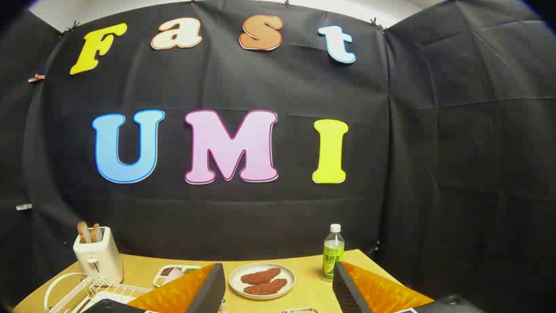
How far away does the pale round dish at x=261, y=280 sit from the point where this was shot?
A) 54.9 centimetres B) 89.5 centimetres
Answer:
A)
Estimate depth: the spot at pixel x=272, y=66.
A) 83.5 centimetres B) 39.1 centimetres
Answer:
A)
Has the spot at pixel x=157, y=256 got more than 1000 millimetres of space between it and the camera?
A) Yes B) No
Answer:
B)
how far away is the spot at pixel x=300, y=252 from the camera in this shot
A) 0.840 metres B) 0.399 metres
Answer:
A)
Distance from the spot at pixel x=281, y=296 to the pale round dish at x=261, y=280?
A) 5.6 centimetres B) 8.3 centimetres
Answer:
B)
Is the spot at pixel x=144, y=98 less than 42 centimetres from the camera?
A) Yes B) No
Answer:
B)
